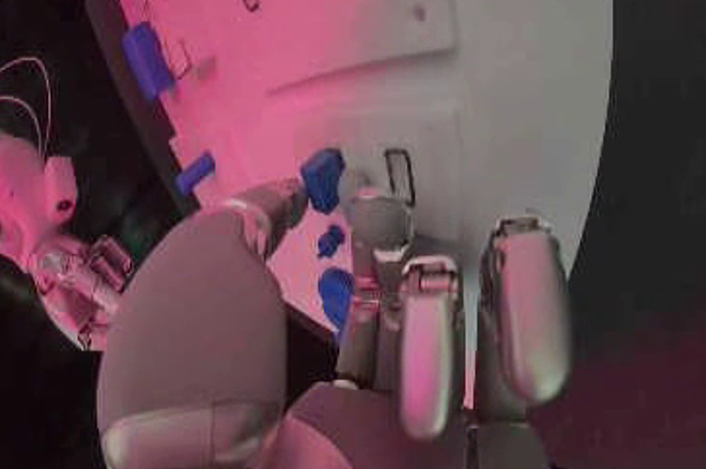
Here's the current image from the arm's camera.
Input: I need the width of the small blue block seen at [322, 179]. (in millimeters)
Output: 19 millimeters
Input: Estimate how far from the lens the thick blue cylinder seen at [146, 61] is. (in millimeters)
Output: 188 millimeters
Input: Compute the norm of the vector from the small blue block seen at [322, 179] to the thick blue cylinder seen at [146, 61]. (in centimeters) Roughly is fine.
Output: 21 centimeters
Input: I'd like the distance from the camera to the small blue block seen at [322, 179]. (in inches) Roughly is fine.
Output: 5 inches
